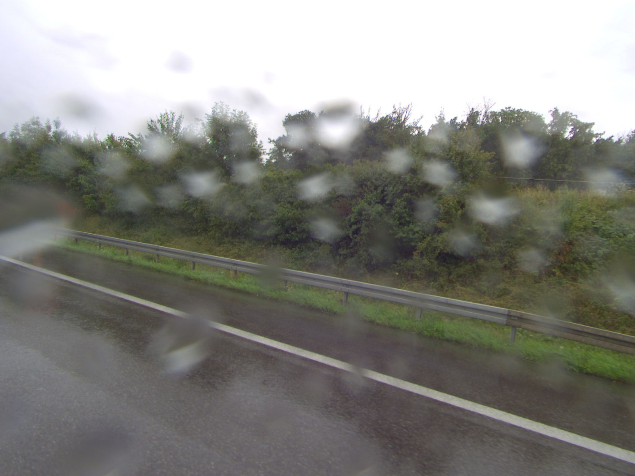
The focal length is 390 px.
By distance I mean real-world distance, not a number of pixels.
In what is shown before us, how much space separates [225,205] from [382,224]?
773 cm

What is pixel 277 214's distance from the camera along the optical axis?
15992 mm

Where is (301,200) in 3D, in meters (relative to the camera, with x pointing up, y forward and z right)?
(1.39, 15.35, -0.60)

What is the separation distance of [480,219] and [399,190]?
9.21 feet

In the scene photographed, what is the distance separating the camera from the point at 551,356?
22.7 ft

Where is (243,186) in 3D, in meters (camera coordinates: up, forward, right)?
(2.22, 17.92, -3.29)

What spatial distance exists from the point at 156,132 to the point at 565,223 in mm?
22369

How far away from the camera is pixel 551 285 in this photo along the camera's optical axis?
10.8 m

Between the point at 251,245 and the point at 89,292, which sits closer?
the point at 89,292

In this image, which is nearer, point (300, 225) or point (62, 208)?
point (300, 225)

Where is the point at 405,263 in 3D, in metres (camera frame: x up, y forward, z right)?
(-0.80, 12.77, 2.91)

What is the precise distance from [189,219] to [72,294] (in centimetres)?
1275

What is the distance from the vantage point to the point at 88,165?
25208mm

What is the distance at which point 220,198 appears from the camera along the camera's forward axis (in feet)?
58.2

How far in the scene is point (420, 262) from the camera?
1226cm

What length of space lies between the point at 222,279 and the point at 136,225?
494 inches

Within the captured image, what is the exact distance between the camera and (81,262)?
17384mm

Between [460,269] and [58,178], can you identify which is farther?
[58,178]

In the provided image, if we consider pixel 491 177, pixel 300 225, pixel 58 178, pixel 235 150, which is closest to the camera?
pixel 491 177

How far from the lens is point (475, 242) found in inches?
465

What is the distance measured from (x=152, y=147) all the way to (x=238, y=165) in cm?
950

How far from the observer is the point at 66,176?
88.9 ft

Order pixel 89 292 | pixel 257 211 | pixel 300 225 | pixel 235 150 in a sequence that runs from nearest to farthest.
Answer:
pixel 89 292
pixel 300 225
pixel 257 211
pixel 235 150
